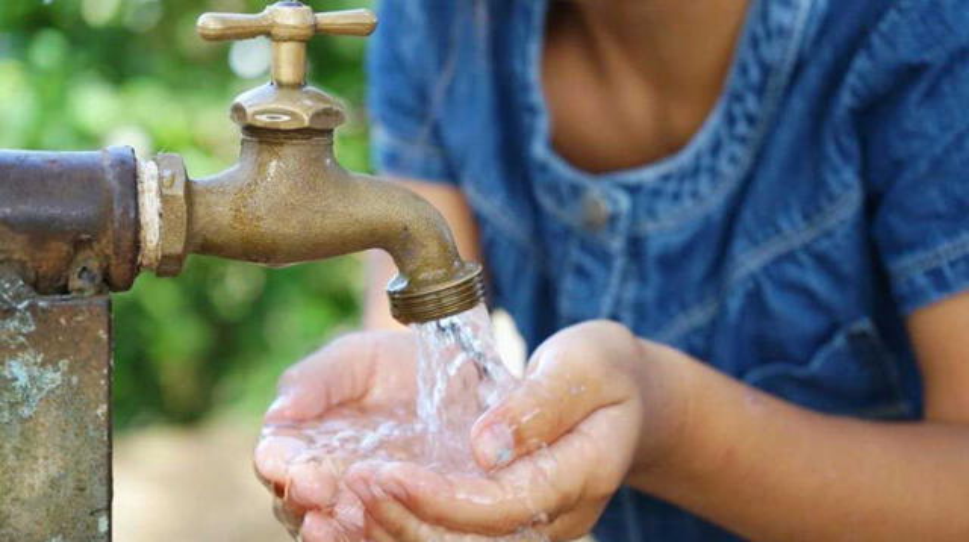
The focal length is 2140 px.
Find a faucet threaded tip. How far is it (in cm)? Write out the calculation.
Pixel: (438, 297)
Endpoints: (391, 311), (483, 283)
Span in pixels = sqrt((483 - 391)^2 + (311 - 283)^2) = 96 px
Physical span: about 2.7 cm
Distance = focal length * physical span / span in pixels = 2140 * 2.7 / 96 = 60.2 cm
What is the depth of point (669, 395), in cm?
67.6
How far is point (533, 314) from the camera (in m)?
0.86
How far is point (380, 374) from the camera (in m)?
0.71
